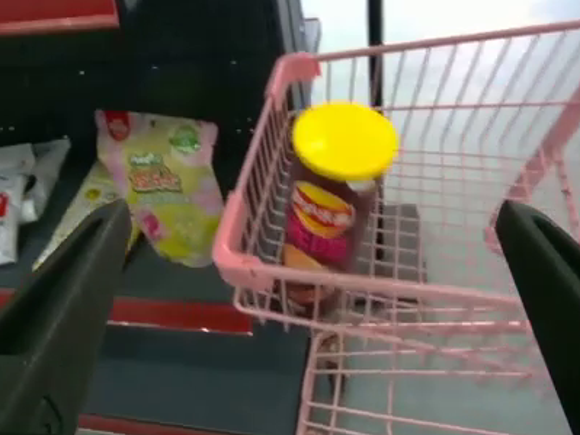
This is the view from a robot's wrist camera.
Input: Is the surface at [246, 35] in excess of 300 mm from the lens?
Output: Yes
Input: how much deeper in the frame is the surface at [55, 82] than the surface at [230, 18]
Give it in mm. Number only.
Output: 118
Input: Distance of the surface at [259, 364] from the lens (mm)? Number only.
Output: 933
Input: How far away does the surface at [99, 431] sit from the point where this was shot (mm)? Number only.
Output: 946
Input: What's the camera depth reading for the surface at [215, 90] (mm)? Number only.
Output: 705
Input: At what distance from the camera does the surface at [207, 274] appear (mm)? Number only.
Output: 630
